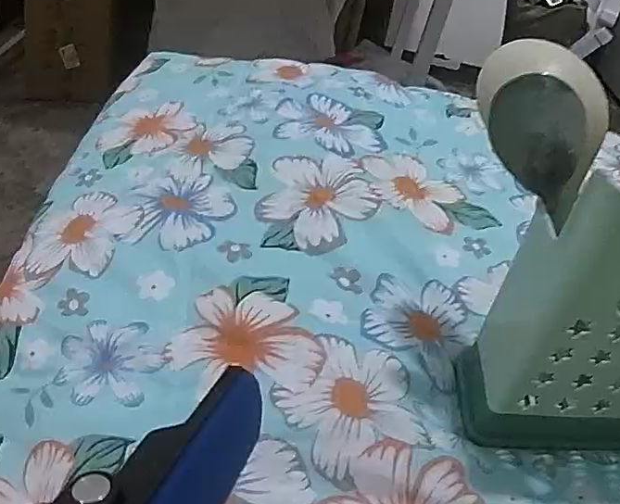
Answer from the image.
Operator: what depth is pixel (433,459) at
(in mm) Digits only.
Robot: 215
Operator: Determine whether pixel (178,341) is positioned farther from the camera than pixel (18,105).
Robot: no
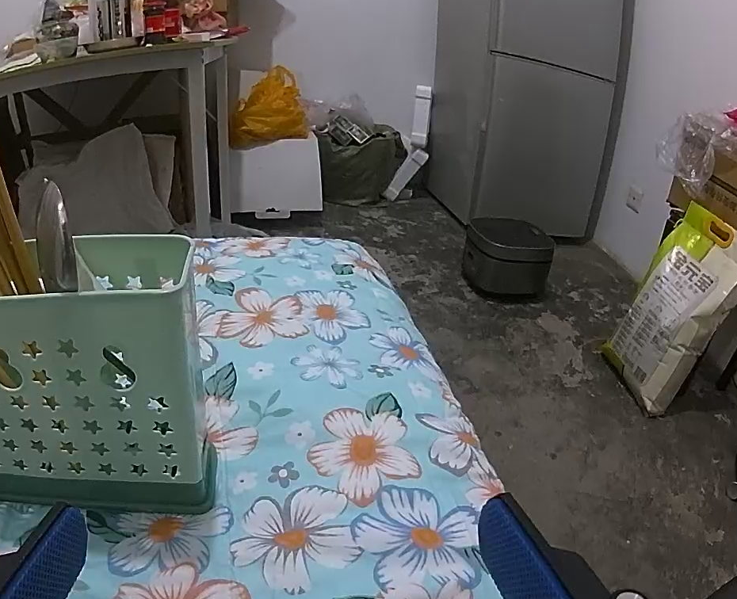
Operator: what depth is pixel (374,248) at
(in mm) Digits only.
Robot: 1769
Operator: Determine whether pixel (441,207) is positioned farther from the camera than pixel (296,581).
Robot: yes
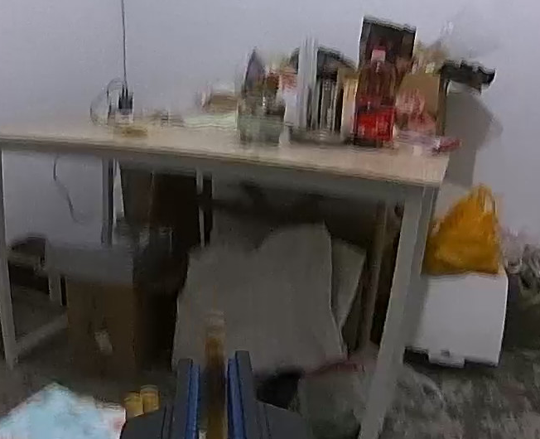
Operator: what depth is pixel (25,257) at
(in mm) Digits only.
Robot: 1819
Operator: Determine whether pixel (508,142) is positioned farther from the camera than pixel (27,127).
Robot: yes
